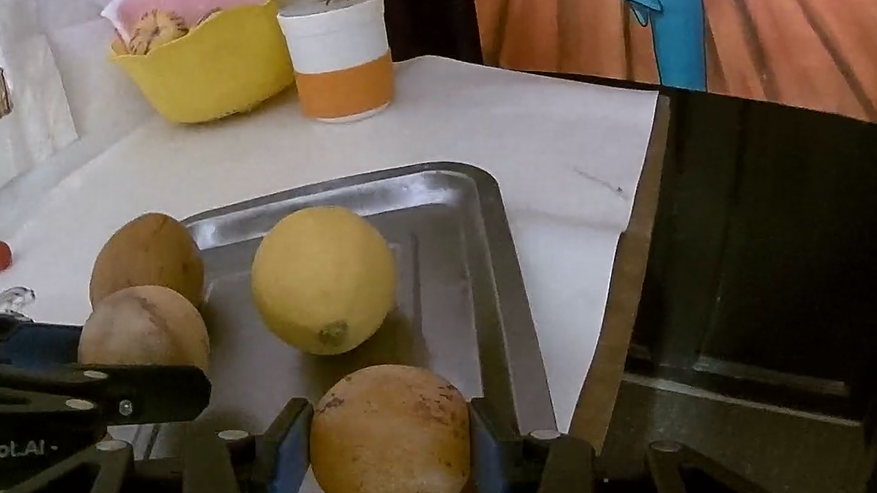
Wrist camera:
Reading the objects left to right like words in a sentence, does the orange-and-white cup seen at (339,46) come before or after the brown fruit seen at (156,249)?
After.
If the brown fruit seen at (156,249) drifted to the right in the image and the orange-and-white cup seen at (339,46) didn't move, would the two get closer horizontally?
Yes.
